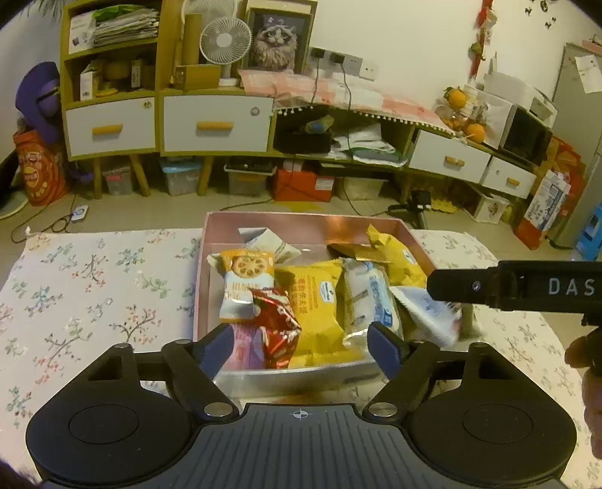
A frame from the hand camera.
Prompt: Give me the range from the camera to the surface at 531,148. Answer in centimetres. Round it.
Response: 105 centimetres.

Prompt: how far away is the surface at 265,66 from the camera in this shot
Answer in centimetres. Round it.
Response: 92 centimetres.

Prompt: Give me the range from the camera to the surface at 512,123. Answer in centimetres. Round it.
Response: 93 centimetres.

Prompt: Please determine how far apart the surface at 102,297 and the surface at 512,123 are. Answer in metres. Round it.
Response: 1.54 metres.

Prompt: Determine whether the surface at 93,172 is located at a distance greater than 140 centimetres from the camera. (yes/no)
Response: No.

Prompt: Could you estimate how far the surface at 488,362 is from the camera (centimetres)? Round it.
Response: 7 centimetres.

